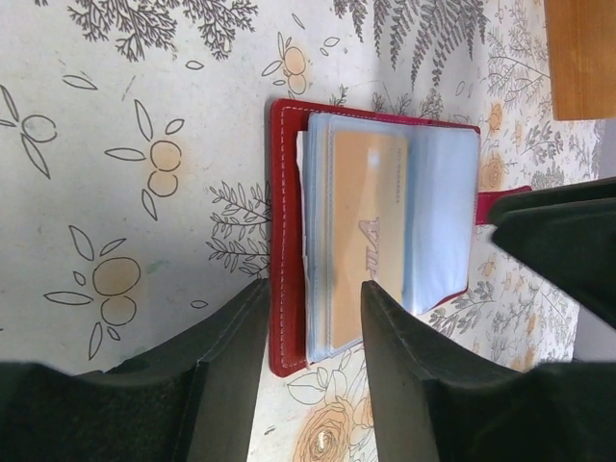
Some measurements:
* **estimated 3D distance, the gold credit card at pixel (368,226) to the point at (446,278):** 8.1 centimetres
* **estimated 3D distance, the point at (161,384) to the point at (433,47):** 21.4 centimetres
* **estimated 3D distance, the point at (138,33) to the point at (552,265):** 14.6 centimetres
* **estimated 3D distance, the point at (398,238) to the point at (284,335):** 7.3 centimetres
